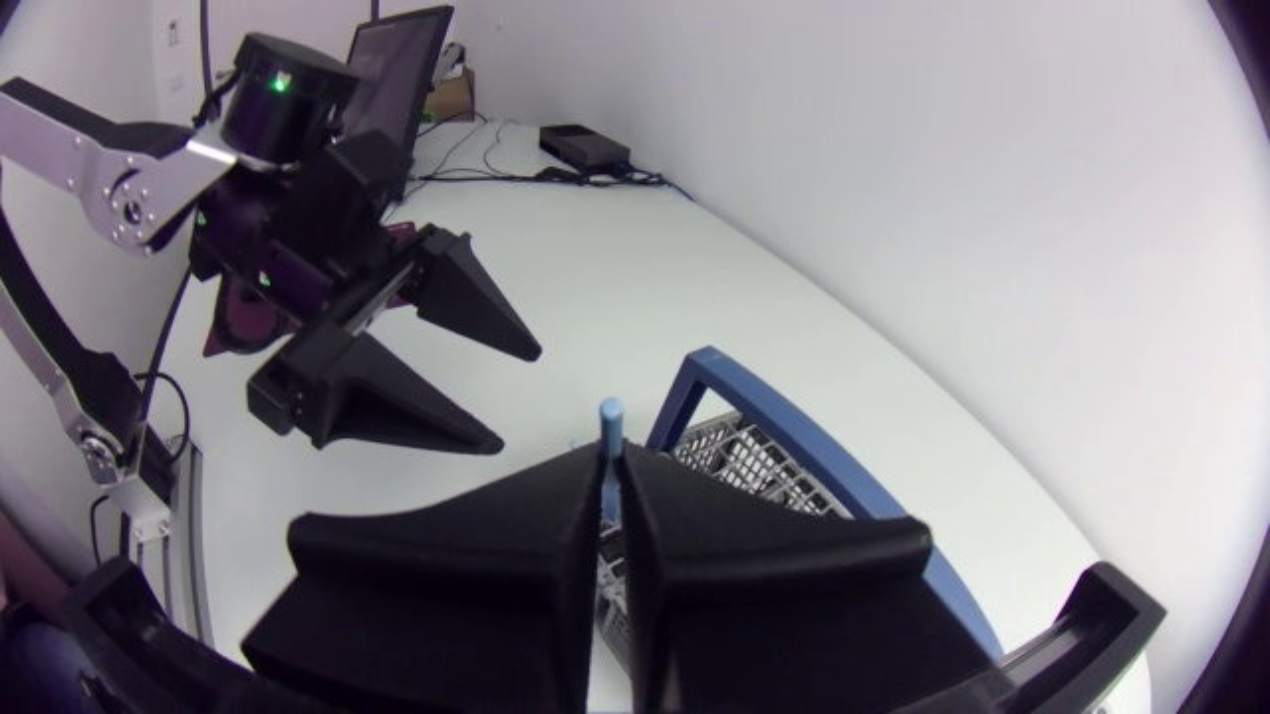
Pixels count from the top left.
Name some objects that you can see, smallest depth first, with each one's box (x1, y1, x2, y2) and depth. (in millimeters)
black monitor: [341, 6, 452, 153], 719 mm
cardboard box: [423, 67, 474, 123], 1792 mm

